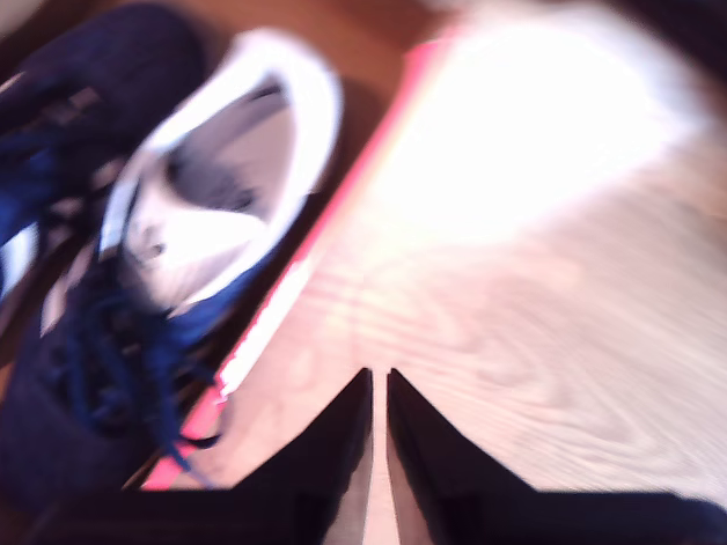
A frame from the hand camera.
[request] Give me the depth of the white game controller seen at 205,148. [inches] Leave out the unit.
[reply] not found
[request] Where in the image can you see a blue shoe?
[reply] 110,339
[request] What distance is pixel 640,203 from the camera at in inches? Leave out the unit.
[reply] 12.9
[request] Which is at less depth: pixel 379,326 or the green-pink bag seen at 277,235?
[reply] not in view
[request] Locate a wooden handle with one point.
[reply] not in frame
[request] distance from camera to pixel 508,243 in inches? Leave out the unit.
[reply] 12.7
